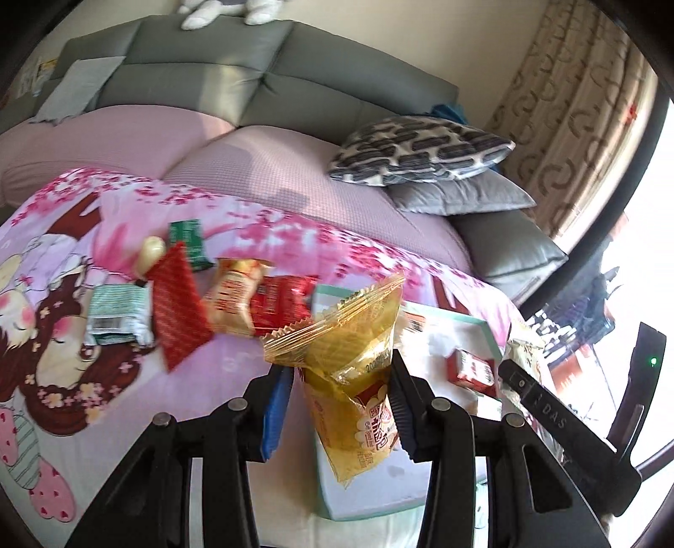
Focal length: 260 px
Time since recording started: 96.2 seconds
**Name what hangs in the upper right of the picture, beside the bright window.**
A patterned curtain

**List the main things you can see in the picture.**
A sofa with cushions, a patterned curtain, a pink printed tablecloth, several snack packets, a white tray with a green rim and a black gripper are in view.

**Distance of the dark green packet located at x=190, y=245 relative to the pale oval sweet located at x=150, y=255? Answer in cm.**
4.9

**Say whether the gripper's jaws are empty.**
No, the gripper's jaws are not empty.

**The red foil packet located at x=177, y=308 vs the yellow snack packet located at x=354, y=380, which is nearer the lens?**
yellow snack packet

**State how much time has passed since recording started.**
96.2 seconds have passed since recording started.

